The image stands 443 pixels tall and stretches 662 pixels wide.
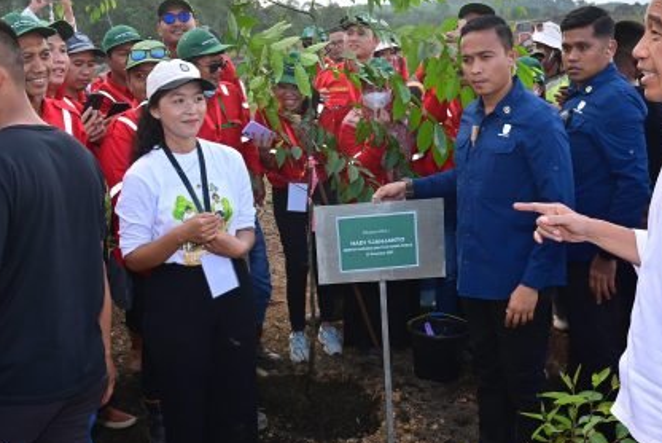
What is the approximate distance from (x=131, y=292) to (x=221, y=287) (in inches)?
68.8

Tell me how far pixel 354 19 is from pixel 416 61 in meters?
0.52

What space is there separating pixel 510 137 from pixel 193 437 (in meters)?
2.02

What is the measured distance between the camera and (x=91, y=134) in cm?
461

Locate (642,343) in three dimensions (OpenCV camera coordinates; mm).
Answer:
(877, 344, 2183)

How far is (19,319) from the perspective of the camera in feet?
7.84

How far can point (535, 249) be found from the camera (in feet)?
11.5

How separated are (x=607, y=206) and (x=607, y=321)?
620 mm

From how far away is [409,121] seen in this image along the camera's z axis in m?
4.34

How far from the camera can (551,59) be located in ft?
21.5

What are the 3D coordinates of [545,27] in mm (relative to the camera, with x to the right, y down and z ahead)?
(1712, -1549, 6217)

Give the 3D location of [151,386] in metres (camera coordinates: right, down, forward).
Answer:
(-1.04, 0.96, 4.39)

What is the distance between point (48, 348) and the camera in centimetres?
242

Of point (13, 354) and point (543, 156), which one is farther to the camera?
point (543, 156)

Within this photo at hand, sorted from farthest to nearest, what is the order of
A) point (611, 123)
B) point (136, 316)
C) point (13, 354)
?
point (136, 316)
point (611, 123)
point (13, 354)

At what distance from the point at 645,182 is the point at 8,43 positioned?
10.4ft

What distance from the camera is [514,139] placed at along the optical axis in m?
3.57

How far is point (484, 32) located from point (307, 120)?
3.89 ft

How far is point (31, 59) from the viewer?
3636 millimetres

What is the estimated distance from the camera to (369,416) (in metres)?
4.72

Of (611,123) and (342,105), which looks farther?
(342,105)

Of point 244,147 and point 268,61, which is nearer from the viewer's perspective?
point 268,61

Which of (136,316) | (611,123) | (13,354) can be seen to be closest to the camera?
(13,354)
